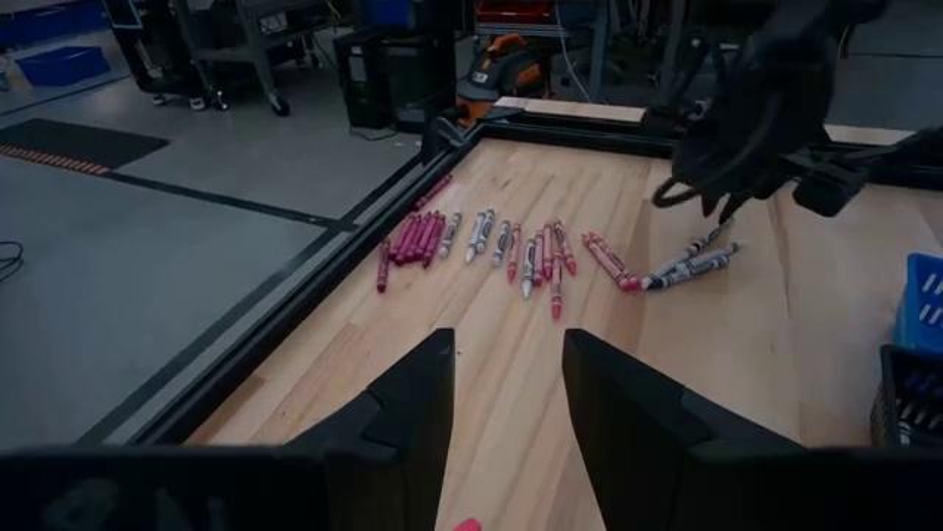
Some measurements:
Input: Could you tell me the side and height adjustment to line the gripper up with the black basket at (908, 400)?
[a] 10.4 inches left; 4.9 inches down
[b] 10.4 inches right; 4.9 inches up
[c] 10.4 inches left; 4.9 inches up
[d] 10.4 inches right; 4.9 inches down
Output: d
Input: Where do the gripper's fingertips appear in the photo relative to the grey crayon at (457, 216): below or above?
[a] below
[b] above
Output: a
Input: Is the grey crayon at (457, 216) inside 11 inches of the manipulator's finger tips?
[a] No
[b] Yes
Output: a
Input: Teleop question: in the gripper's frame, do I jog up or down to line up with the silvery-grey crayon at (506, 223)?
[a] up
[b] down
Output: b
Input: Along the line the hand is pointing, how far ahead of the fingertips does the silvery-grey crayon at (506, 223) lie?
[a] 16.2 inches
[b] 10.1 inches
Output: a
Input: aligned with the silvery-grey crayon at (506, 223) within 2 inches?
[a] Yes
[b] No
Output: b
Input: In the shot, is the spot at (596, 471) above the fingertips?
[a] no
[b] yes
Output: a
